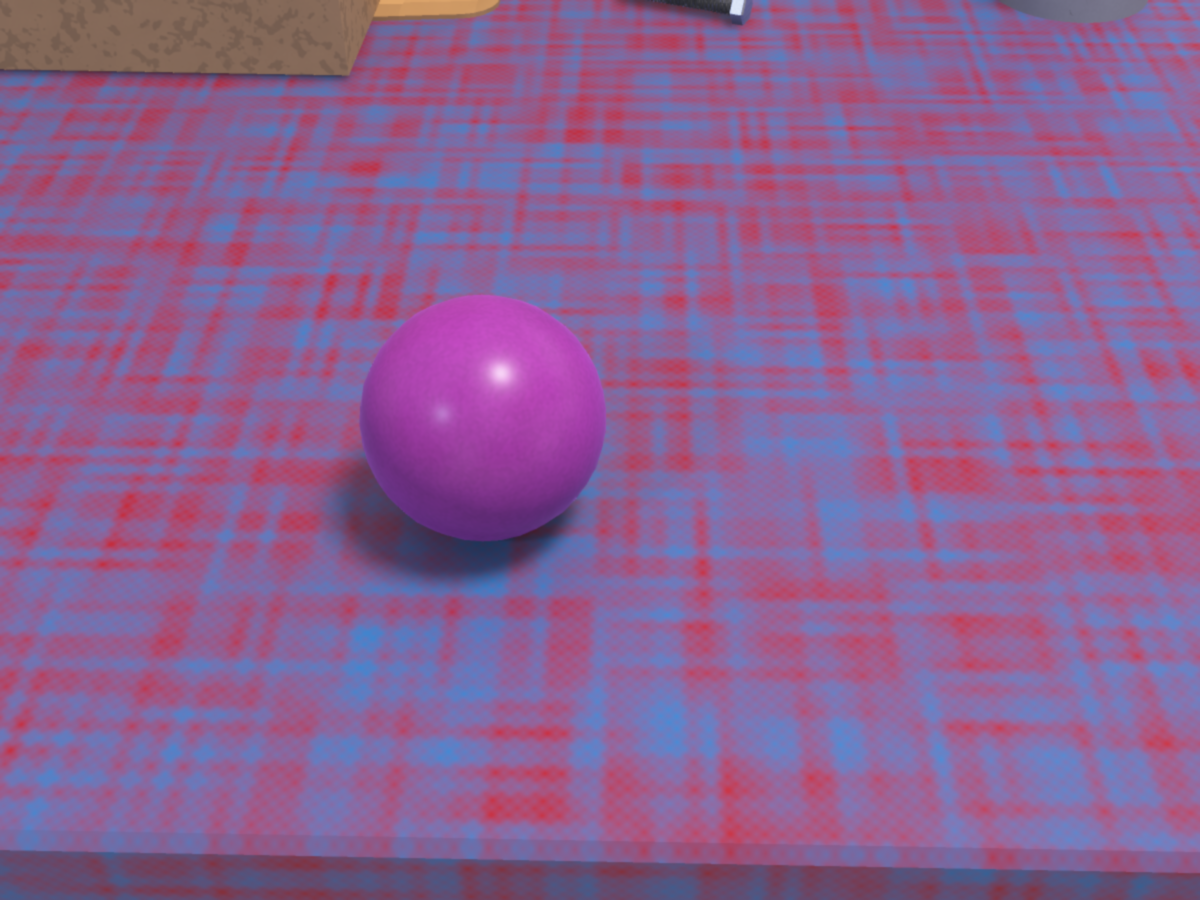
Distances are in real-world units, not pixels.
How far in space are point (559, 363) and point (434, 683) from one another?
5.2cm

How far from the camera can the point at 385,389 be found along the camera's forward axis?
21.6 cm

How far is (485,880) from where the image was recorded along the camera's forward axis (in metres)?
0.196

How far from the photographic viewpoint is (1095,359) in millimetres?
273

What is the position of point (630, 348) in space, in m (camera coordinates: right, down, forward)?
(0.006, -0.020, 0.276)

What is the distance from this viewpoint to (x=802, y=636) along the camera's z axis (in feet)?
0.721

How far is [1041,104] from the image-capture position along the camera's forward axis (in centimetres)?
35.1

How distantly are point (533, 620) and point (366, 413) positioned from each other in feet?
0.137

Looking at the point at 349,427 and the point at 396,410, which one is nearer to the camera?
the point at 396,410

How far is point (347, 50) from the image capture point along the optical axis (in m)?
0.362

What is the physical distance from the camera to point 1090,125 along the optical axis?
0.343 metres

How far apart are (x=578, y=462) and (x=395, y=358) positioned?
1.28 inches

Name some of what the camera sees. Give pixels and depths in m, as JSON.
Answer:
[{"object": "ball", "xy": [482, 417], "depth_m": 0.210}]

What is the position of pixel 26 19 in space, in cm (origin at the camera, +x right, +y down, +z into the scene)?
(-14.6, -11.0, 35.9)

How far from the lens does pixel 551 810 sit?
196 mm

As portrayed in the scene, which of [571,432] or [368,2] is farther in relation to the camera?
[368,2]
